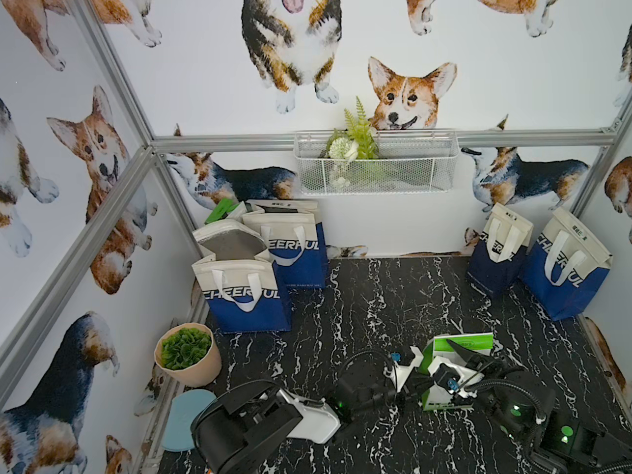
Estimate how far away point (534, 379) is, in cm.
53.9
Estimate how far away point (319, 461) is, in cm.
83.1
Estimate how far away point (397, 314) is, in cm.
109.6
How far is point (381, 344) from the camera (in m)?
1.027
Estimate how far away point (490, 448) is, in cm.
84.9
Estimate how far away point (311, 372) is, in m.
0.976
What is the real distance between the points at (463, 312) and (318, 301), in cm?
44.1
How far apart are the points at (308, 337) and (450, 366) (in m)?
0.543
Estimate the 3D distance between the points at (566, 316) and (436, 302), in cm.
37.8
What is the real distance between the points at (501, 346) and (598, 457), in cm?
51.5
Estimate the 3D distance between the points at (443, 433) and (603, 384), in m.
0.451
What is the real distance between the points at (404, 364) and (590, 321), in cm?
72.5
